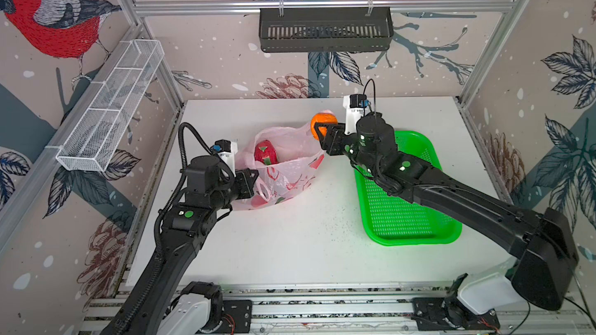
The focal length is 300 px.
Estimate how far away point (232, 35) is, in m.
1.086
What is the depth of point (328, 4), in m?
0.992
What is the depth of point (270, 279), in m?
0.808
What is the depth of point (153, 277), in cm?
46.3
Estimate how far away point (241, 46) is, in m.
1.106
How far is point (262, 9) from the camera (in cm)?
93.8
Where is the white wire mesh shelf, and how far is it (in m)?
(95, 138), 0.729 m
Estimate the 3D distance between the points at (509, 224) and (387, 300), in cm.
46.2
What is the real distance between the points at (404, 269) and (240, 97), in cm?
89.1
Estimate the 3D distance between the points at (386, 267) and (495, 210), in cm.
44.4
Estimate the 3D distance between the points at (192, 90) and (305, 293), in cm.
88.3
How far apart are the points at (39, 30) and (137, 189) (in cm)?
54.7
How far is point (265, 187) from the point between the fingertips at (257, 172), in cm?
4.6
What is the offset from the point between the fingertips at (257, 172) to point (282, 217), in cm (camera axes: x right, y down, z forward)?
5.8, 15.4, 11.4
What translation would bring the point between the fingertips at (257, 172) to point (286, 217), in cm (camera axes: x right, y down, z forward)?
6.9, 15.6, 11.8
